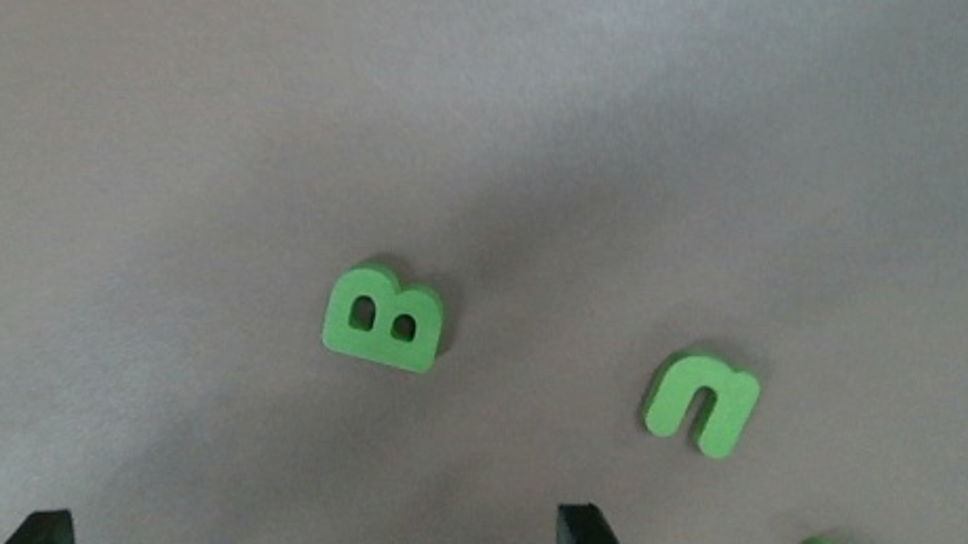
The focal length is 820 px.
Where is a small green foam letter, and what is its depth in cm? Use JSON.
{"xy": [378, 323], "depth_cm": 22.6}
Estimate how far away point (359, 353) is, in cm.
22.8
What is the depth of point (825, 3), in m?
0.200
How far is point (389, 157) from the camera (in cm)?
22.3
